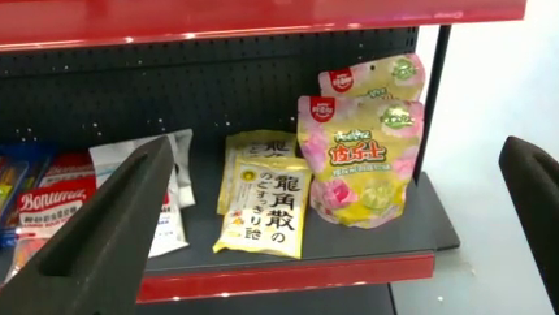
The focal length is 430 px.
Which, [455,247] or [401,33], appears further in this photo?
[455,247]

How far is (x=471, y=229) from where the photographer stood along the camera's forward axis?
4.146 ft

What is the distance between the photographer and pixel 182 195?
697 millimetres

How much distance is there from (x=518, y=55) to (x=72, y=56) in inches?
71.43

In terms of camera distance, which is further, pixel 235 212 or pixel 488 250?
pixel 488 250

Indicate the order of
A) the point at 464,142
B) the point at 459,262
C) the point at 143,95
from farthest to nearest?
the point at 464,142 > the point at 459,262 > the point at 143,95

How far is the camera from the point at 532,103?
1.646 meters

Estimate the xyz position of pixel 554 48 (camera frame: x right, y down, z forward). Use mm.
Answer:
(1240, -488, 1874)

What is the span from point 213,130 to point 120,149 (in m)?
0.176

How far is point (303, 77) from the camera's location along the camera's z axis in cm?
76.6

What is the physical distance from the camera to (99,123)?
2.664 ft

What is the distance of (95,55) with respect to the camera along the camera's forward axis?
72.2 cm

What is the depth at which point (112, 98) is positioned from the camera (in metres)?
0.777

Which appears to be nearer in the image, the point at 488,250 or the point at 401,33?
the point at 401,33

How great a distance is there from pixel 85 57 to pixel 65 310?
28.82 inches

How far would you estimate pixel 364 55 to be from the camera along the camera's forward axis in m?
0.743

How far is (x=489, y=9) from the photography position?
0.342 metres

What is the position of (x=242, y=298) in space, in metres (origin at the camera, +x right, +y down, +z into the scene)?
(-0.083, 0.336, 1.020)

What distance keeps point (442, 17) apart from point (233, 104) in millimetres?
500

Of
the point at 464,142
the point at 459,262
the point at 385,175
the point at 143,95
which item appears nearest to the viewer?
the point at 385,175

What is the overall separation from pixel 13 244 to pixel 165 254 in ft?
0.805

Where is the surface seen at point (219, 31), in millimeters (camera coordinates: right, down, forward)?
(-46, -98, 344)

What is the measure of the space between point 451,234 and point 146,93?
94.6 cm
